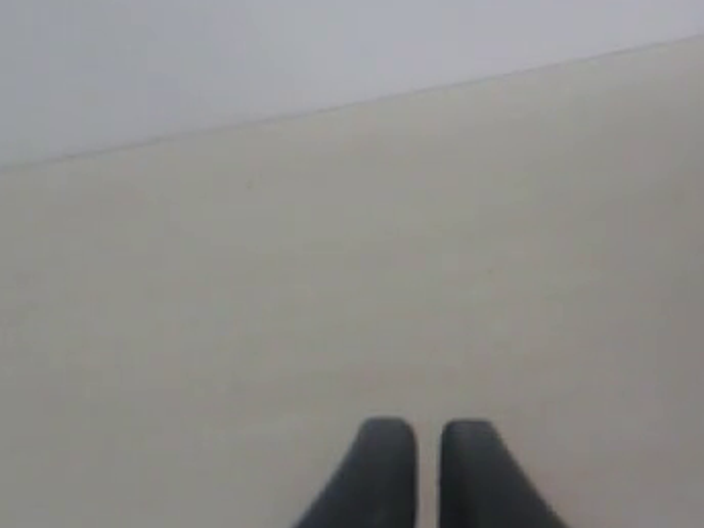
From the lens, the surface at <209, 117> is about 21.4in away.
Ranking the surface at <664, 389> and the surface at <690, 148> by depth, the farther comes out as the surface at <690, 148>.
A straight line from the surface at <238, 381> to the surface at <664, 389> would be 5.5in long.
